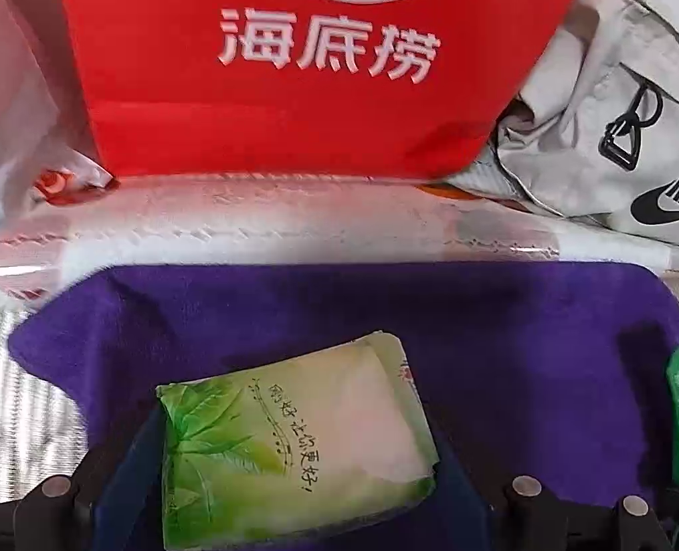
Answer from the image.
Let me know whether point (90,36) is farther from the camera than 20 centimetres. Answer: no
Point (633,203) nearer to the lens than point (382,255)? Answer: no
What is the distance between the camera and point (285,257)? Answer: roughly 15.8 centimetres
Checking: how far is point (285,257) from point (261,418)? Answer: roughly 7.1 centimetres
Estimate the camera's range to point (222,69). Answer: roughly 15.7 centimetres
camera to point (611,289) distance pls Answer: roughly 21.8 centimetres
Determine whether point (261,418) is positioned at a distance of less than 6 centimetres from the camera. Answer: no
